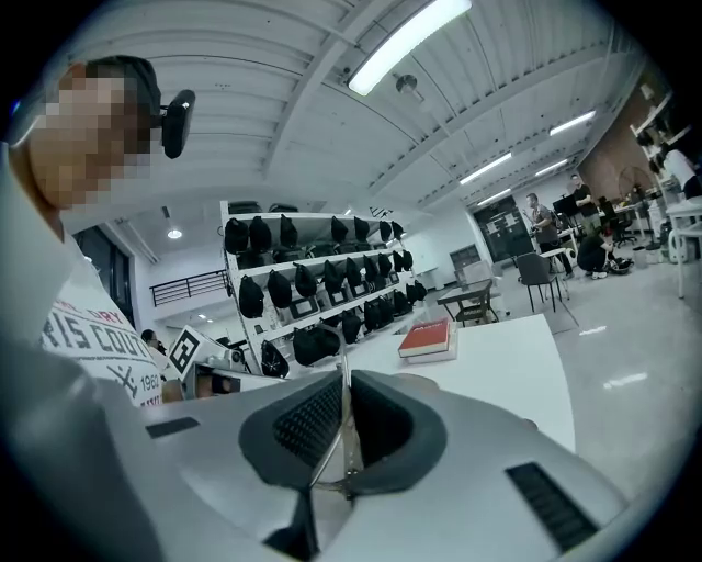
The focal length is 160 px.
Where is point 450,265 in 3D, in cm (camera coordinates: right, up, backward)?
(303.4, 62.3, -456.6)

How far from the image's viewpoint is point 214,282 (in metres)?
5.16

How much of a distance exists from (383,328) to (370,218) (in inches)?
47.88

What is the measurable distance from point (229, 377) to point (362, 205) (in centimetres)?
297.6

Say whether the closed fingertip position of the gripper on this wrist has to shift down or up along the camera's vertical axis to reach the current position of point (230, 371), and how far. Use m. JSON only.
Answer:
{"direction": "down", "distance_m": 0.054}

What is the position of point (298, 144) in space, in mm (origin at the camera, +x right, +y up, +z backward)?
(-586, 1614, -1510)

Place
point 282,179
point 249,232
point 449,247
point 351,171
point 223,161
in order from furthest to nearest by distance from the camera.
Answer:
point 449,247 → point 351,171 → point 282,179 → point 223,161 → point 249,232

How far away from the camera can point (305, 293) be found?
3.663ft

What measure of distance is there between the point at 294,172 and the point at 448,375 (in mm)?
2561

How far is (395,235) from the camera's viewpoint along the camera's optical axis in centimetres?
202.6

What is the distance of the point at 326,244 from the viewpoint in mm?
1573

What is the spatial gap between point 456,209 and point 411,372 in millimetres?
5218

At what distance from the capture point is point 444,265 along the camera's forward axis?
467.1 centimetres

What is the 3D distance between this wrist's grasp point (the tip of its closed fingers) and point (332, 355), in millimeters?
1120

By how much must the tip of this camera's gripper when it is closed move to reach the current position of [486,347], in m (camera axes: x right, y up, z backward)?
(0.453, -0.150, -0.328)

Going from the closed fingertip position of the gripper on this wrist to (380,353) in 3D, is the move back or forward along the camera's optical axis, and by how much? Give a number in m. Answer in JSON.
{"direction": "forward", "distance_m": 0.652}

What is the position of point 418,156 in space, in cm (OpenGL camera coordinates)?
(104.4, 198.1, -205.6)

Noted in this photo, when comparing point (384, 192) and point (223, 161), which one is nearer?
point (223, 161)

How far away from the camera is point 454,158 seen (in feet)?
7.98

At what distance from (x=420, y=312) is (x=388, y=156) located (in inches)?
93.09

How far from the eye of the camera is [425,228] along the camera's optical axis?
15.904 ft

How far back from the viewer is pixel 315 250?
4.791 ft

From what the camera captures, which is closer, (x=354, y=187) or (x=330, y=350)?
(x=330, y=350)

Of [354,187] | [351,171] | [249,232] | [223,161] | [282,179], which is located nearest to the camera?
[249,232]

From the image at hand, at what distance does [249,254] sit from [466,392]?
1357 mm

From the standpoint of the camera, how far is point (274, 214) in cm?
112.7

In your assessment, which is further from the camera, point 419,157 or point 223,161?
point 419,157
